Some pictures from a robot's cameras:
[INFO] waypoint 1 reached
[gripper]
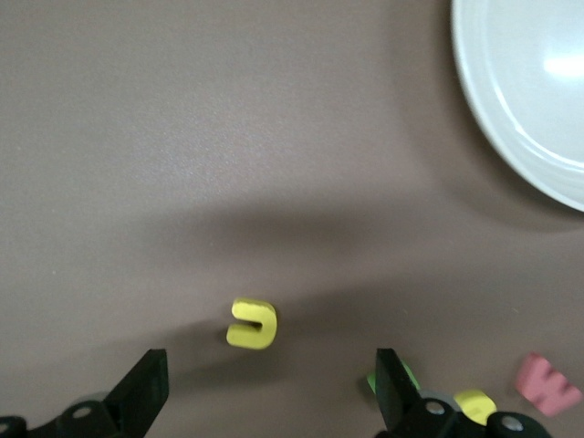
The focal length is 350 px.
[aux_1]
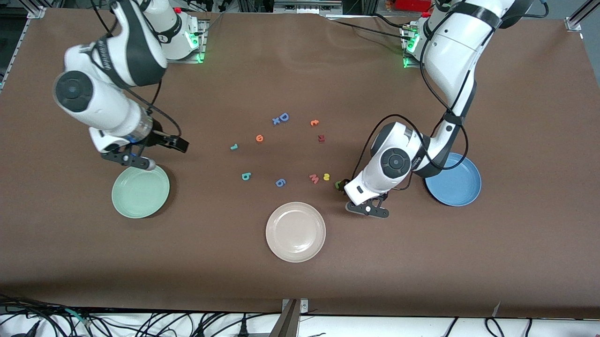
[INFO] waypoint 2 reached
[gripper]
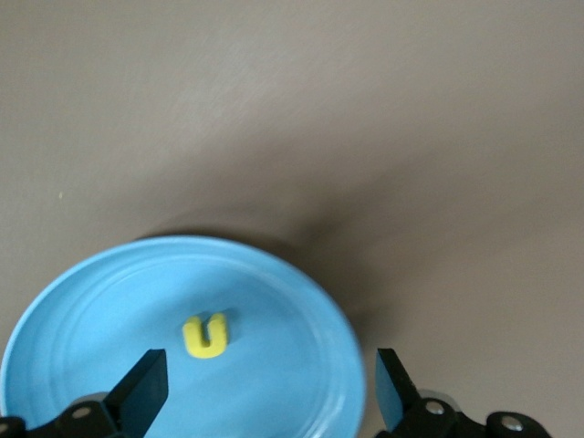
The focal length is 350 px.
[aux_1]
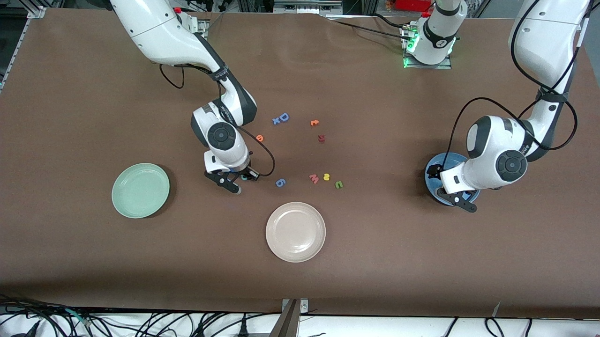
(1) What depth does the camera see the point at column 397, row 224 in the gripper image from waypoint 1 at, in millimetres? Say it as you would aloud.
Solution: one hundred eighty-nine millimetres
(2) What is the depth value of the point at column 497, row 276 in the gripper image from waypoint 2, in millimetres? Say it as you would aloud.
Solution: two hundred twenty millimetres
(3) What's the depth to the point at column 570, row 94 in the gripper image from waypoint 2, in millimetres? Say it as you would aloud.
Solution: one hundred ninety-seven millimetres
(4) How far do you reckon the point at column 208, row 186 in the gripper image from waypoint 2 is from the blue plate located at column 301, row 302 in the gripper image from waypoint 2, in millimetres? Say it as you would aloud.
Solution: eighty-two millimetres
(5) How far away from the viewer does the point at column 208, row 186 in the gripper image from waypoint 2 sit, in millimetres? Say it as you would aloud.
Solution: one hundred ninety-one millimetres
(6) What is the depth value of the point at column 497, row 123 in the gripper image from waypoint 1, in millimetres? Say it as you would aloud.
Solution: one hundred seventy-four millimetres
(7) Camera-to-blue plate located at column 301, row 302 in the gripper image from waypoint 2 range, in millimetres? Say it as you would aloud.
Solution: one hundred ninety-seven millimetres
